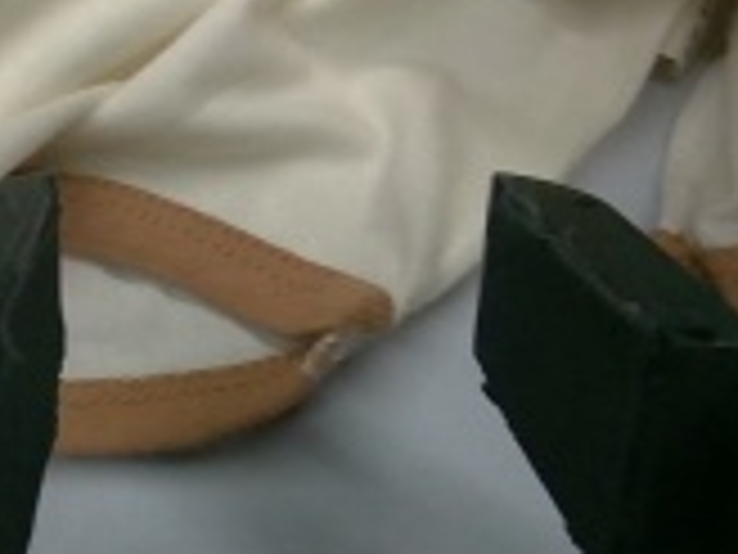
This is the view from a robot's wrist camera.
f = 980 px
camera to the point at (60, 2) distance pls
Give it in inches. 5.2 inches.
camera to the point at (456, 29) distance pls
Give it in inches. 5.5 inches.
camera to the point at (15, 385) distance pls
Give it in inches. 2.9 inches.
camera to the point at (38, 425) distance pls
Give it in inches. 3.2 inches.
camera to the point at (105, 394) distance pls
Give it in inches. 5.1 inches.
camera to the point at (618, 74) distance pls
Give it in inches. 5.9 inches.
